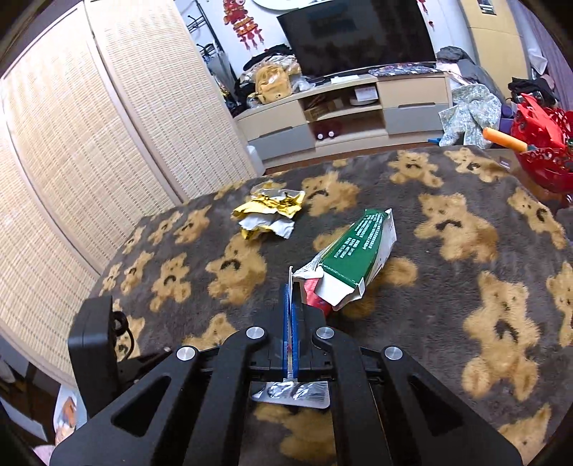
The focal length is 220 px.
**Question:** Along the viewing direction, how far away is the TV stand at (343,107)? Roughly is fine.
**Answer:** 127 centimeters

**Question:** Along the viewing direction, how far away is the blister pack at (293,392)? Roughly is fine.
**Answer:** 15 centimeters

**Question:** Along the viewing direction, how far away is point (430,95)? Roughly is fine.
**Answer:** 91 centimeters

